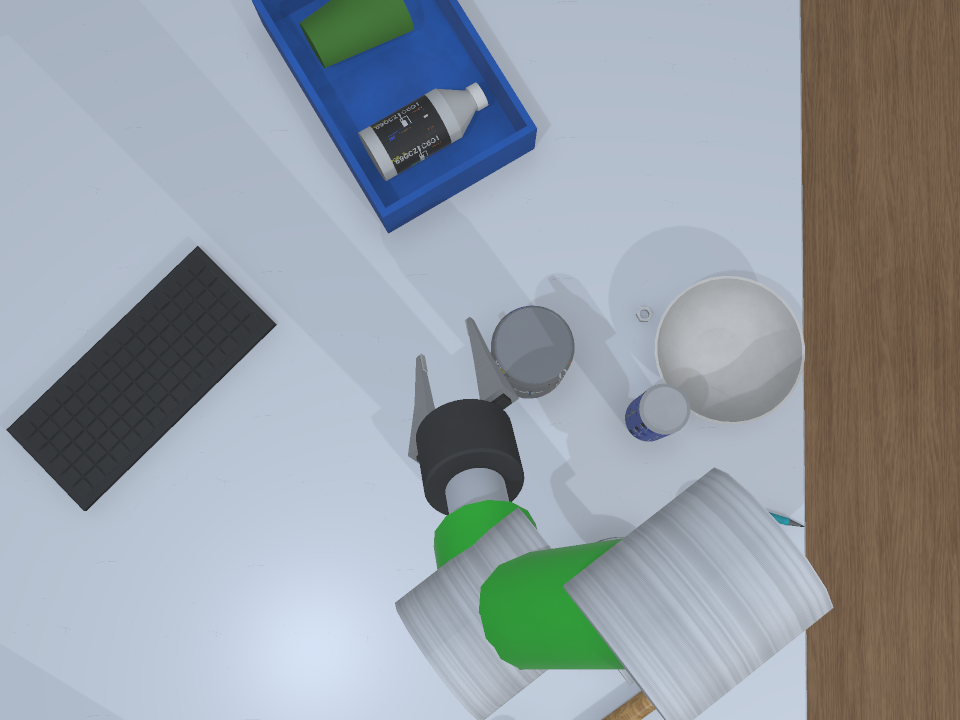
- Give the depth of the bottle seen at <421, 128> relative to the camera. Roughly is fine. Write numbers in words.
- one hundred thirty-two centimetres
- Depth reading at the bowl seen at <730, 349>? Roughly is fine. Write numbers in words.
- one hundred thirty-five centimetres
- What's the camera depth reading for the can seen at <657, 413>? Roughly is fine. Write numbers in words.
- one hundred twenty-one centimetres
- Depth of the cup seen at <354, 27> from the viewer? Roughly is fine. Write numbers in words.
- one hundred thirty-three centimetres
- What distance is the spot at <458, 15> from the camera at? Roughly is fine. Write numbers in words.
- one hundred thirty-three centimetres
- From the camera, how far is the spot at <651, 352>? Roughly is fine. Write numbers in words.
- one hundred thirty-six centimetres
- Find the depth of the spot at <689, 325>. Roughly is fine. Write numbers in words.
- one hundred thirty-five centimetres
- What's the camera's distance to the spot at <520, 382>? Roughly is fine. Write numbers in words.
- one hundred twenty-three centimetres
